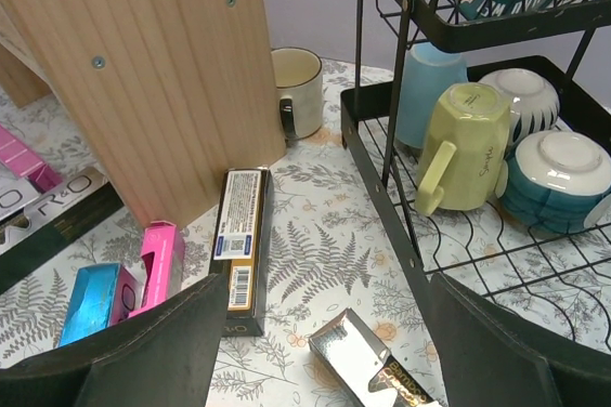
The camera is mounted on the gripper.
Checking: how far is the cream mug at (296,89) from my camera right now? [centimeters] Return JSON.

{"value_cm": 49.5}

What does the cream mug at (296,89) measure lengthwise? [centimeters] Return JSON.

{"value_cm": 11.2}

